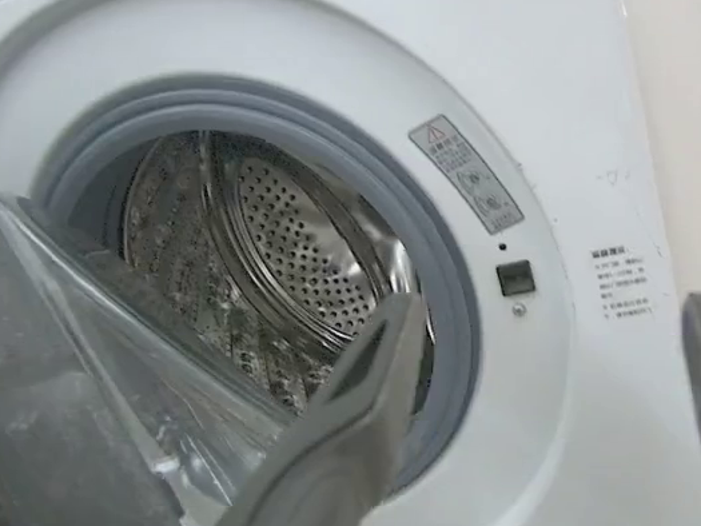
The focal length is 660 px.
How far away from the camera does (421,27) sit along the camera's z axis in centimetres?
36.7

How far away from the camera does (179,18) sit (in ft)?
1.451

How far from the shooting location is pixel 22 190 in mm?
542

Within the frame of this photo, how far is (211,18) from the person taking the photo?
1.421ft

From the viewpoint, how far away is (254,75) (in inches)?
17.16

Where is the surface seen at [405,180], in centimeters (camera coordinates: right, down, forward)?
(3.5, -5.2, 42.3)

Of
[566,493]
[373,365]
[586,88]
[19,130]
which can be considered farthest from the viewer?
[19,130]

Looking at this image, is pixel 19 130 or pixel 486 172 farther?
pixel 19 130

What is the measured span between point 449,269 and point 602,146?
131 millimetres

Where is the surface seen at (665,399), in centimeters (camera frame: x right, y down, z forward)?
(19.6, 8.8, 38.2)

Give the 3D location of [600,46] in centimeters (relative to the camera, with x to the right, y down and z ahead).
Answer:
(12.9, -11.6, 33.0)

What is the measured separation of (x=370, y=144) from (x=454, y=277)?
9.9cm

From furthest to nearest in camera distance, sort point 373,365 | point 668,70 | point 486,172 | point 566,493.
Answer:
1. point 668,70
2. point 566,493
3. point 486,172
4. point 373,365

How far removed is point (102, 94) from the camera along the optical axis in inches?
19.18

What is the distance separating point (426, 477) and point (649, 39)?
0.585 m

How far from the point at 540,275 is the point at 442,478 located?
0.185m

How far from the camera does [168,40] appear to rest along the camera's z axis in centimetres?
45.1

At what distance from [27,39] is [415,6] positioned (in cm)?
26.8

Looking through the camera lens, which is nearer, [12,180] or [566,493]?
[566,493]

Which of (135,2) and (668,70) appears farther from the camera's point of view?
(668,70)

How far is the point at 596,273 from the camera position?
0.373 meters

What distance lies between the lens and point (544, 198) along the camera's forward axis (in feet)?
1.213

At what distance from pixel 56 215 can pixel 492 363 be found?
1.041 feet
